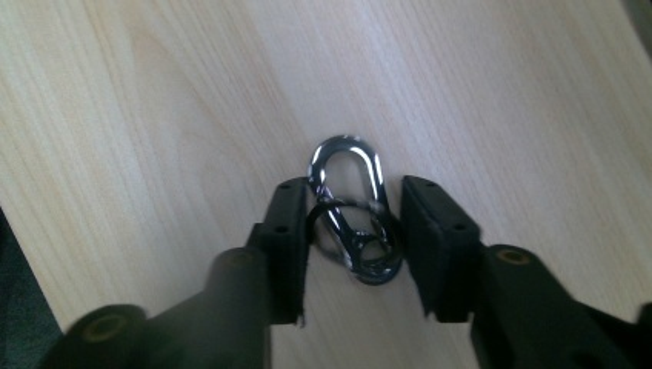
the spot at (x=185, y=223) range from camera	12 cm
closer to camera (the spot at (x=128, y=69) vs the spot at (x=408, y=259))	the spot at (x=408, y=259)
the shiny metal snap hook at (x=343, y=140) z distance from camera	11 cm
